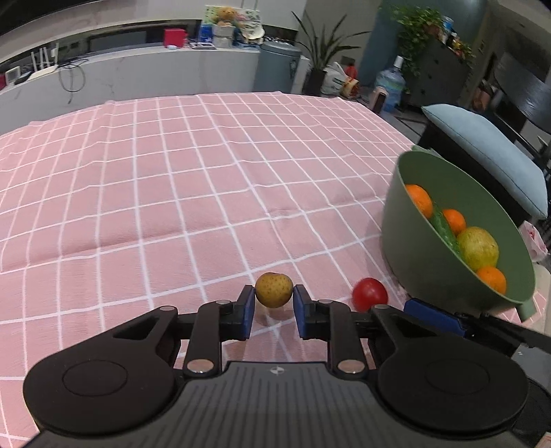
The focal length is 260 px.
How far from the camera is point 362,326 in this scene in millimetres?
92

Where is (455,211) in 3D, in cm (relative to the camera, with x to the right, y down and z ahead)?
(21.6, -2.3, 25.5)

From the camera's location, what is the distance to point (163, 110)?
35.7 centimetres

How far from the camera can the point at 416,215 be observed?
0.546ft

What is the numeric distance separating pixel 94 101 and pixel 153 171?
4.658 feet

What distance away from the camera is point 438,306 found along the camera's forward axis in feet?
0.581

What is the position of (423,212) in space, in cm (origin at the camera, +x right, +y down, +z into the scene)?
(13.6, -1.7, 21.0)

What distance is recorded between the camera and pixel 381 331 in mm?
82

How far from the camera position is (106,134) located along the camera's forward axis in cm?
28.7

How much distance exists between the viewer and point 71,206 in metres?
0.196

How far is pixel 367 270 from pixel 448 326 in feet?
0.310

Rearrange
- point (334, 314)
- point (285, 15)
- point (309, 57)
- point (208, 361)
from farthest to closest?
point (309, 57)
point (285, 15)
point (334, 314)
point (208, 361)

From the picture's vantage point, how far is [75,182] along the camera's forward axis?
0.217 m

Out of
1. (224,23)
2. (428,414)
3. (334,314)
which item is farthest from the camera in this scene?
(224,23)

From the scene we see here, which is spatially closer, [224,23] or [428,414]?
[428,414]

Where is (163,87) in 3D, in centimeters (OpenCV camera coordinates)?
(-67.4, -85.9, 125.9)

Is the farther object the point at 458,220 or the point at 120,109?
the point at 120,109

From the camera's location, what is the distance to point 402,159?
22.6 centimetres

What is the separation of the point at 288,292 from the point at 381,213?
0.188m

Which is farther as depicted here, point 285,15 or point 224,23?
point 285,15

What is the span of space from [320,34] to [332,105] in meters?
1.629

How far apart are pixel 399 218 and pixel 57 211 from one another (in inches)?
12.52

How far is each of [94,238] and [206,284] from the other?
0.110m
